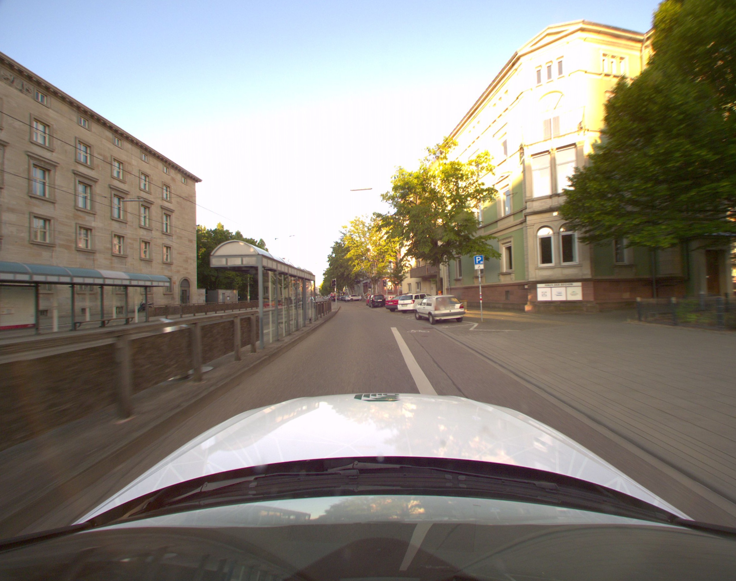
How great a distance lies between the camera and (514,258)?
18455mm

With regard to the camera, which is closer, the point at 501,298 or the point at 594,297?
the point at 594,297

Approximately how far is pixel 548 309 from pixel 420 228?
8.44 meters

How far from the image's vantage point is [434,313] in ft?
43.9

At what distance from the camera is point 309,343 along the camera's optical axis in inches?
356

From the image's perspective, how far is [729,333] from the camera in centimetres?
740

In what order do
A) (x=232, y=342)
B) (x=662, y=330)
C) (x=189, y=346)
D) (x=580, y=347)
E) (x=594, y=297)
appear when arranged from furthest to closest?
(x=594, y=297), (x=662, y=330), (x=580, y=347), (x=232, y=342), (x=189, y=346)

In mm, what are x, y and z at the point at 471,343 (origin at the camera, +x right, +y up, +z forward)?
(2916, -1595, 8173)

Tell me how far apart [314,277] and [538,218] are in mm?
13054

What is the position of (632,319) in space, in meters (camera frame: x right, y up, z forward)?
(9.98, -1.15, 10.60)

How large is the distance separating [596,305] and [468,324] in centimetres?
713

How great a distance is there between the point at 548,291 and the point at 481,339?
9094mm

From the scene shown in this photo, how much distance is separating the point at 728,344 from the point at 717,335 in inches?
54.8

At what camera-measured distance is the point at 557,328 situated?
999 cm

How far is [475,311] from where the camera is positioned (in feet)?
61.7

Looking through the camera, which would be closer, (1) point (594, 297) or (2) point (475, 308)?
(1) point (594, 297)

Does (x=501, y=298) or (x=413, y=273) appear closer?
(x=501, y=298)

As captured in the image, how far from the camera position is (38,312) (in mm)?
12159

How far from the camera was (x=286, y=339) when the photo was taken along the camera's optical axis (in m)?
9.11

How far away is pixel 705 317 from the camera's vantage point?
899cm

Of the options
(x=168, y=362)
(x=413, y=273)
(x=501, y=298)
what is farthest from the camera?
(x=413, y=273)

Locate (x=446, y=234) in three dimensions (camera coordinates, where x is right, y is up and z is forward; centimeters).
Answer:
(440, 320, 1650)

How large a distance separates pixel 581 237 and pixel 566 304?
13.4 ft
